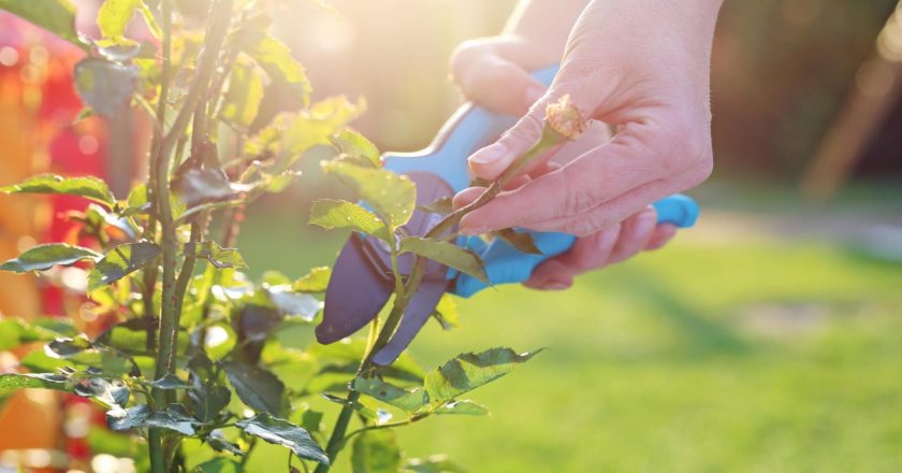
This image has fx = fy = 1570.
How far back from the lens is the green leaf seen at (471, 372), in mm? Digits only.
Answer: 642
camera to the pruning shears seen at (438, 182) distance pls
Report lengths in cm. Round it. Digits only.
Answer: 78
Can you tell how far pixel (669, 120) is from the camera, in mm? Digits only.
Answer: 688
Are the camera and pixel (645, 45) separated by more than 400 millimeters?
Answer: Yes
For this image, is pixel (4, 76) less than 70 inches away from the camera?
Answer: Yes
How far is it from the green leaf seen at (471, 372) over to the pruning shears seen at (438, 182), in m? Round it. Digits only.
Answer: 0.16
